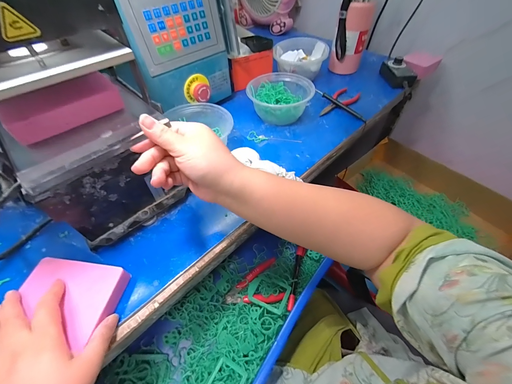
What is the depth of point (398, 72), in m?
0.552
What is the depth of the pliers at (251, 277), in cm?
41.3
